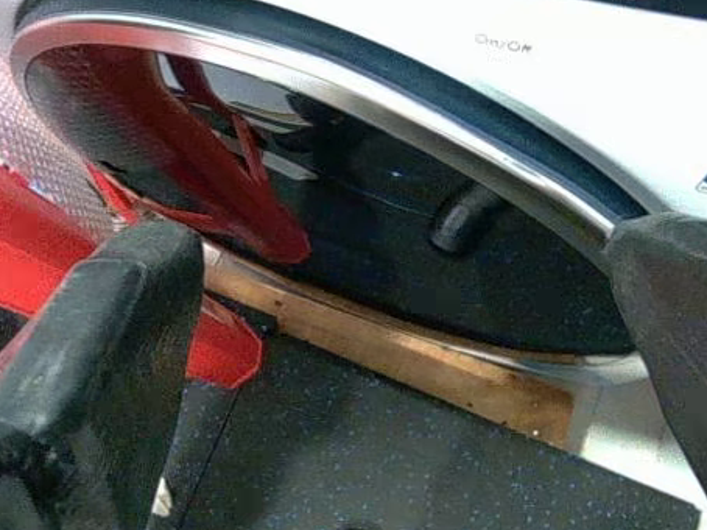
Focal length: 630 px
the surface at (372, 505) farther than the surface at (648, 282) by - 56.8 cm.
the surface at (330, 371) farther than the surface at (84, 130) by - 26.4 cm.
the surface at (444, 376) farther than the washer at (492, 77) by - 52.4 cm.
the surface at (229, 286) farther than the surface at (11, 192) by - 41.2 cm.
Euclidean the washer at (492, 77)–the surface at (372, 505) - 55.1 cm.
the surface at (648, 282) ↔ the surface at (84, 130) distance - 44.0 cm.
